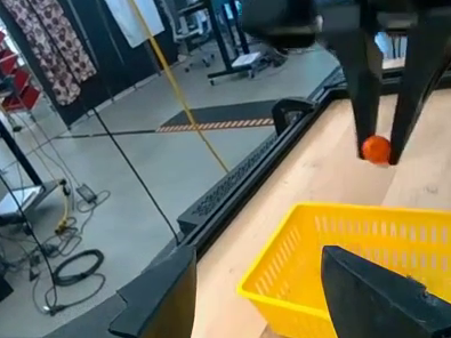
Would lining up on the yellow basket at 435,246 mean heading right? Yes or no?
Yes
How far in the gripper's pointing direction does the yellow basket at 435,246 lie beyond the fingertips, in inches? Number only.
5.8
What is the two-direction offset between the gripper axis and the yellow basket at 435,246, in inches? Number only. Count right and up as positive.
5.6, -2.6
